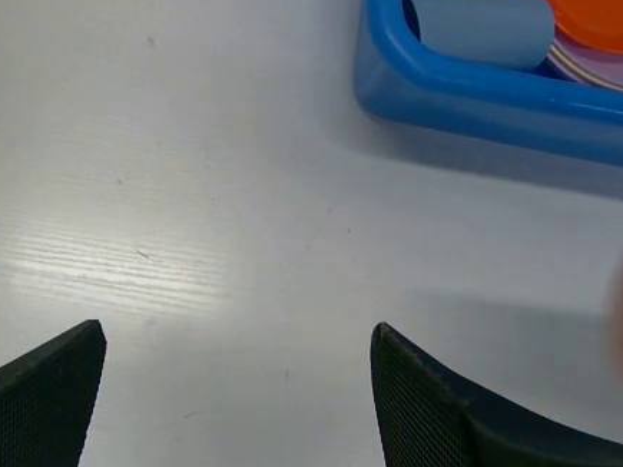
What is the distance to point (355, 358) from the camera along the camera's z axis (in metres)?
0.448

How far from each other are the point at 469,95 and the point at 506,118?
0.094 meters

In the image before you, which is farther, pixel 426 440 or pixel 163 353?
pixel 163 353

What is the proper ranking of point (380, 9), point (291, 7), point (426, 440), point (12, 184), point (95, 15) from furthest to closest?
1. point (291, 7)
2. point (95, 15)
3. point (12, 184)
4. point (380, 9)
5. point (426, 440)

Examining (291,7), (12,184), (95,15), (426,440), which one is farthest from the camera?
(291,7)

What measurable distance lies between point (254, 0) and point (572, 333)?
1.272ft

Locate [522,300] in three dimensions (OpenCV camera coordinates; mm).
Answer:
(177, 57, 491)

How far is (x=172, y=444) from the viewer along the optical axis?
0.405m

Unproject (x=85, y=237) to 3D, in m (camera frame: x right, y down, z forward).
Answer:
(-0.171, 0.003, 0.410)

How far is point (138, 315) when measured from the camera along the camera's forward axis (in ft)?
1.351

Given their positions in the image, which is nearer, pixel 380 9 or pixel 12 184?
pixel 380 9

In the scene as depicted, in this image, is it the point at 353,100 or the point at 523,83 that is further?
the point at 353,100

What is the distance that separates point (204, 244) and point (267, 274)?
0.179 feet

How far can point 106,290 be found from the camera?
1.341ft

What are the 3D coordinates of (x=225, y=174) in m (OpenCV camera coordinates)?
(-0.068, -0.047, 0.444)

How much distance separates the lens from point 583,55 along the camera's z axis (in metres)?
0.496

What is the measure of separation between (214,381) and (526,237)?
0.291 metres

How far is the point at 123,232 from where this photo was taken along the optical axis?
0.418m

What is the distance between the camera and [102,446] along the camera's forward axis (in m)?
0.392

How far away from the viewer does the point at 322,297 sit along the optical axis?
0.449 meters

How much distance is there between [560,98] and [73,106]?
0.338m

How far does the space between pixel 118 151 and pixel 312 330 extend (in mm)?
206

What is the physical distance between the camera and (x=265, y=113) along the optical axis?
0.459m
